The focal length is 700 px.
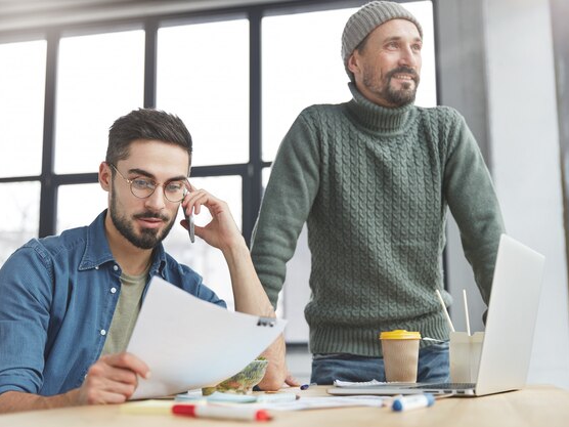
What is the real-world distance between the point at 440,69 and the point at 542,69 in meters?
0.50

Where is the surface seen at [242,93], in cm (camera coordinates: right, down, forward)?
(-24, -67, 395)

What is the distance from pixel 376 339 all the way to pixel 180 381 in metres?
0.73

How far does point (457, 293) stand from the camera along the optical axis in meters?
3.46

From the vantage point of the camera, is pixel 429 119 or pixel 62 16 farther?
pixel 62 16

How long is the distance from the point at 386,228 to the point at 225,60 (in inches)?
101

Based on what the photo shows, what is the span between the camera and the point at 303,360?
11.9 feet

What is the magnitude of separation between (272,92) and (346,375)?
8.43 feet

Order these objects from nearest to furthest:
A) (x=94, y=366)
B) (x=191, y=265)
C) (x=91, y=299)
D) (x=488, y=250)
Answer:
(x=94, y=366) → (x=91, y=299) → (x=488, y=250) → (x=191, y=265)

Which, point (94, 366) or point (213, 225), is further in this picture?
point (213, 225)

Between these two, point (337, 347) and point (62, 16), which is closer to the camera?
point (337, 347)

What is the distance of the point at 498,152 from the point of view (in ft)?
11.2

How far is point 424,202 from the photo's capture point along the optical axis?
67.0 inches

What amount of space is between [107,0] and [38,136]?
91 centimetres

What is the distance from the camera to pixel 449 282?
3460 mm

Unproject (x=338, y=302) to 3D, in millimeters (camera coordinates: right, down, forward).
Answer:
(130, 215, 1698)

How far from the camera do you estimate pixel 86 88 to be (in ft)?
13.9

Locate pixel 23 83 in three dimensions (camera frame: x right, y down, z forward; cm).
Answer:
(-161, -80, 433)

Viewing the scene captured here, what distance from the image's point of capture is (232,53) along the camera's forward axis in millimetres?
4016

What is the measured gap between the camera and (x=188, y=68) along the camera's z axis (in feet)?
13.3

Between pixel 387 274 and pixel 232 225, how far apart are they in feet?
1.24

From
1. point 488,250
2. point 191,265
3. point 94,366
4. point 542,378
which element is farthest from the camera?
point 191,265

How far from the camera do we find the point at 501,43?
3516mm
